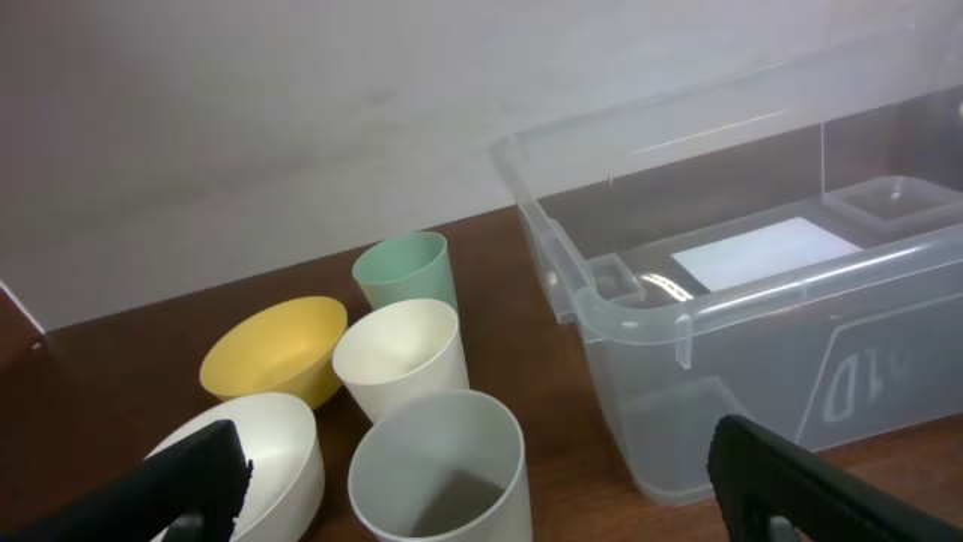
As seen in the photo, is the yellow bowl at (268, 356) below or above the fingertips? Above
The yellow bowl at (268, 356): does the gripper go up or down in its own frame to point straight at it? down
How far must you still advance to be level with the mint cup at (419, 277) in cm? 23.6
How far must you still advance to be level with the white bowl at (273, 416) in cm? 18.0
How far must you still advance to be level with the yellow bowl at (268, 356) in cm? 28.2
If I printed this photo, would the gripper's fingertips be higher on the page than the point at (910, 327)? No
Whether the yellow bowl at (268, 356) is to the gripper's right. No
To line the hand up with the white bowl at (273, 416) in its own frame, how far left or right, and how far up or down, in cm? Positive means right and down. (-14.1, 15.8)
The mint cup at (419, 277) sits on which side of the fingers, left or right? left
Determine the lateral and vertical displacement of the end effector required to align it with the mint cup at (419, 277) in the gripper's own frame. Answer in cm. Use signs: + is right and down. (-4.5, 8.3)
